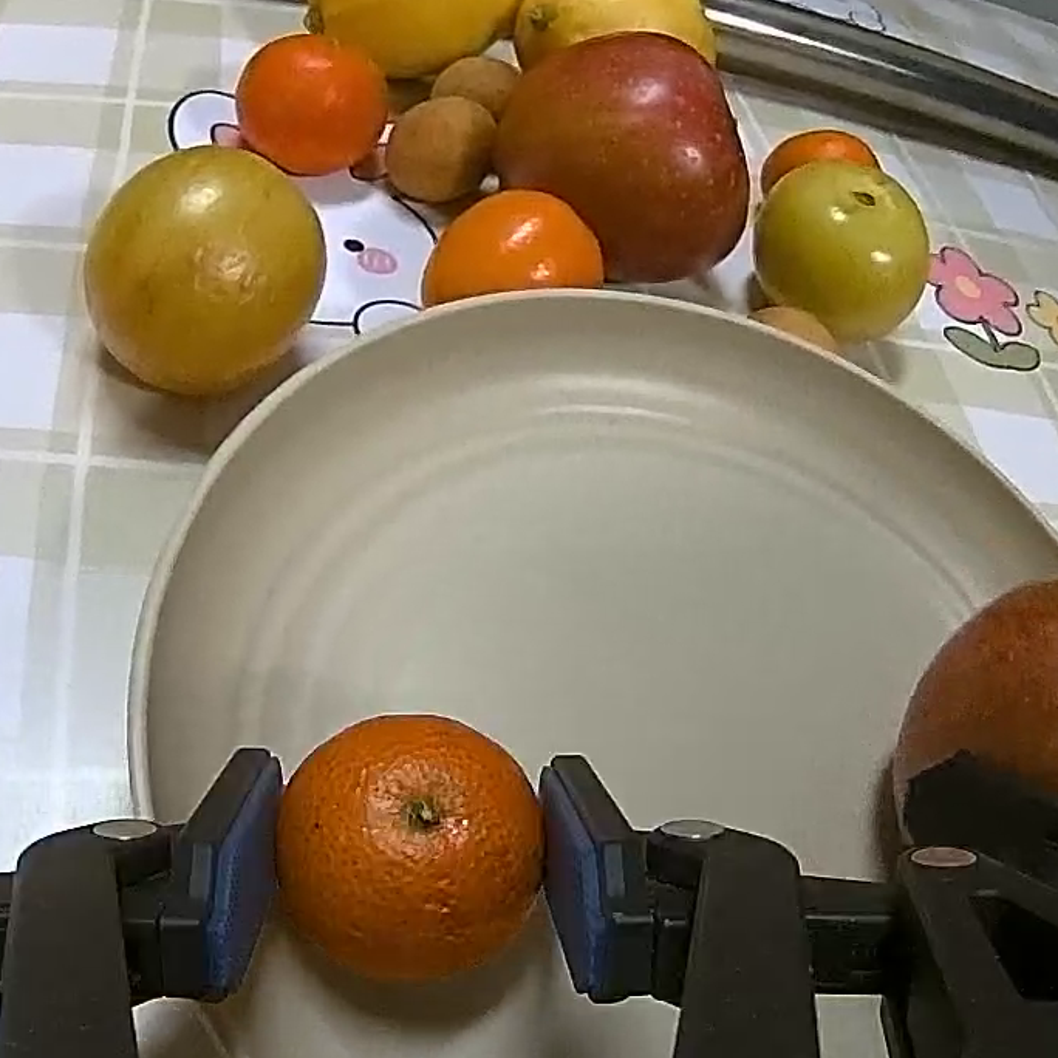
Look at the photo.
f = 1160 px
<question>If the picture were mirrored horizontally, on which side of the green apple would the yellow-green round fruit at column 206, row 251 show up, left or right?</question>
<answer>Right</answer>
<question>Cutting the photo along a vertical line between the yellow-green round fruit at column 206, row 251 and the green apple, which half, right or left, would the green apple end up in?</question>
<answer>Right</answer>
